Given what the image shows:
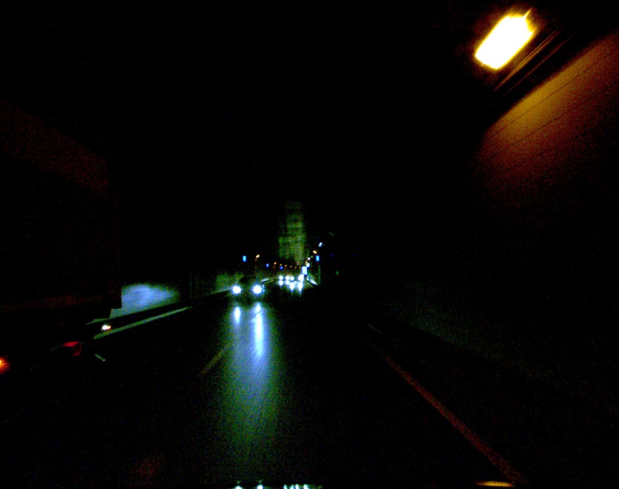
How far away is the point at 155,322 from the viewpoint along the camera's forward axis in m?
14.1

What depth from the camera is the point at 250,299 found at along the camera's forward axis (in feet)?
85.6

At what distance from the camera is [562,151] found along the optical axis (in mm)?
4486

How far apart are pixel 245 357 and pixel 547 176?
6.00 meters

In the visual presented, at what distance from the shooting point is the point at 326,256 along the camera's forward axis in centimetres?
3839

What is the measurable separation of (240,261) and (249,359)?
35.3 meters

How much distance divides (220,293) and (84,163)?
1059 inches

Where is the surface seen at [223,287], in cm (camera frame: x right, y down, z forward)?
(-731, 357, 3303)

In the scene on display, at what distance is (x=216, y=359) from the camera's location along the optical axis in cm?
783

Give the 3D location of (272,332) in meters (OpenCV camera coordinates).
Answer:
(-1.14, 2.52, 11.39)

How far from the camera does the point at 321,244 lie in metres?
38.0

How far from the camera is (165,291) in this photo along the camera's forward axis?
723 inches

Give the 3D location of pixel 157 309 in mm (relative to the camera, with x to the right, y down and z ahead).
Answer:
(-6719, 2842, 17276)

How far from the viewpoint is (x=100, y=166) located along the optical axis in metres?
4.49

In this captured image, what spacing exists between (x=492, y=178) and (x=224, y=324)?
9.81 metres

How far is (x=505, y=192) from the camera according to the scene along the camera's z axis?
551 centimetres
